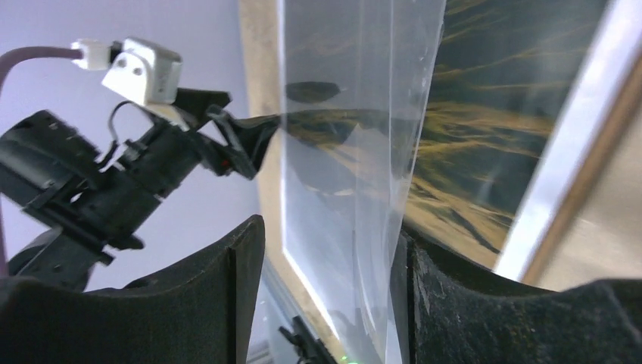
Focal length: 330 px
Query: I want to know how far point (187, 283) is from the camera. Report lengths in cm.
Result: about 7.2 cm
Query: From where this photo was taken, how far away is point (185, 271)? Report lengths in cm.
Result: about 8.2 cm
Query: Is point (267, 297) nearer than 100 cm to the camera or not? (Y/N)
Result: Y
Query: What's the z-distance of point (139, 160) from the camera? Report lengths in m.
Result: about 0.303 m
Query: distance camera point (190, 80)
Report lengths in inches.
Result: about 19.5 in
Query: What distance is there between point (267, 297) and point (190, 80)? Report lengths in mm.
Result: about 434 mm
